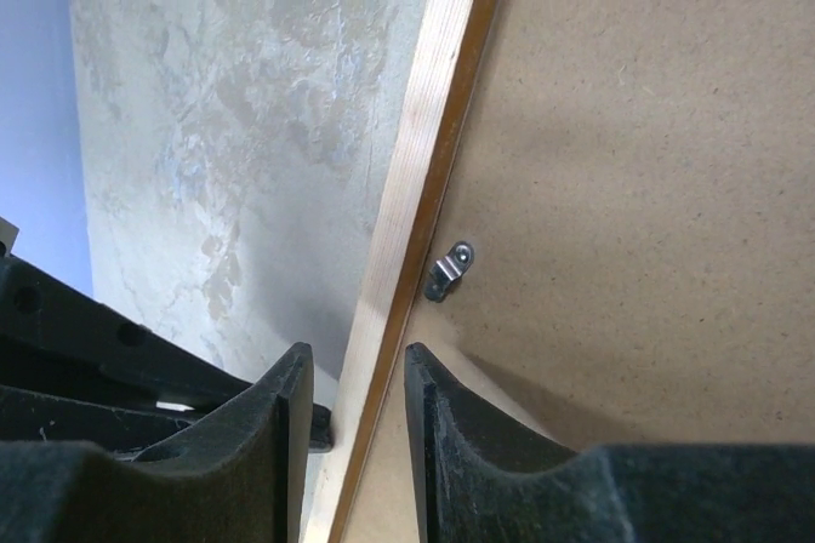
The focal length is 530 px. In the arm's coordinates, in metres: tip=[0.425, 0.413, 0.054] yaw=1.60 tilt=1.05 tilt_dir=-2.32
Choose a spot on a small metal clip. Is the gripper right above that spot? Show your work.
Small metal clip: pixel (451, 266)
Spot straight below the gripper: (427, 334)
Offset right in the image ≈ 0.010 m
Offset up in the image ≈ 0.023 m
Image right, in the arm's axes = (cos(yaw), sin(yaw)) = (cos(1.60), sin(1.60)) = (-0.029, 1.000)
Image up, in the arm's axes = (-sin(yaw), cos(yaw)) = (-1.000, -0.029)
Move = offset right × image right + offset up × image up = 0.010 × (-0.029, 1.000) + 0.023 × (-1.000, -0.029) = (-0.023, 0.009) m
Goal = tip + move = (0.425, 0.413) + (-0.023, 0.009) = (0.402, 0.422) m
Distance to move = √((-0.023)² + 0.009²) = 0.025 m
Lined up (within 0.02 m)? 0.025 ≥ 0.02, so no
